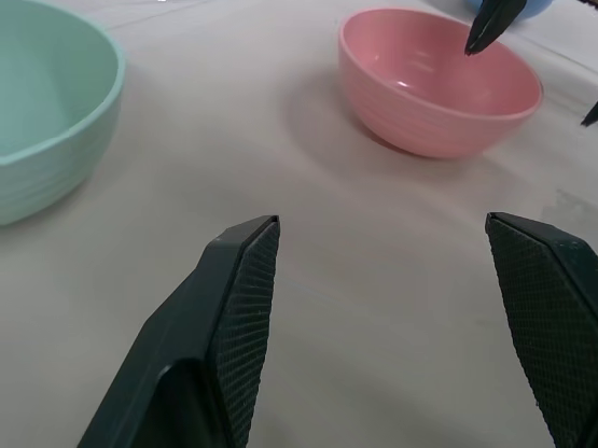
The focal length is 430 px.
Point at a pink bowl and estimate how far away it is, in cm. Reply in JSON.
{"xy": [480, 106], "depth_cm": 31.4}
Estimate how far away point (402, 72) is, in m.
0.325
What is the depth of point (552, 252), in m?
0.074
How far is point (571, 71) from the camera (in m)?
0.460
